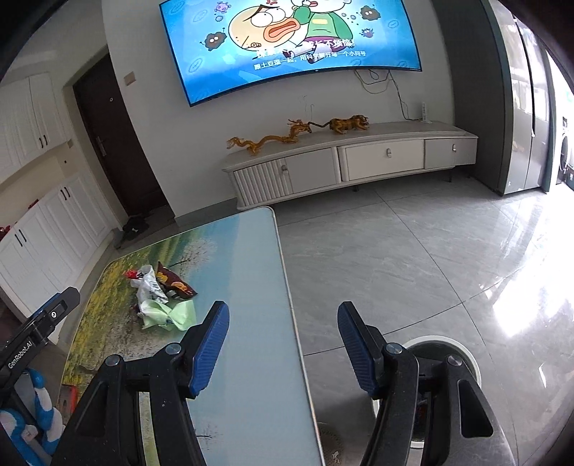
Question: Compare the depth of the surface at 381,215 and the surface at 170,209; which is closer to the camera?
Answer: surface at 381,215

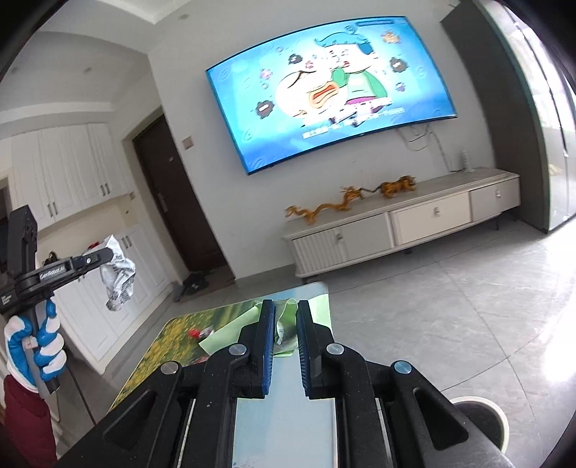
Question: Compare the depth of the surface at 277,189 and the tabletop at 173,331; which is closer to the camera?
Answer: tabletop at 173,331

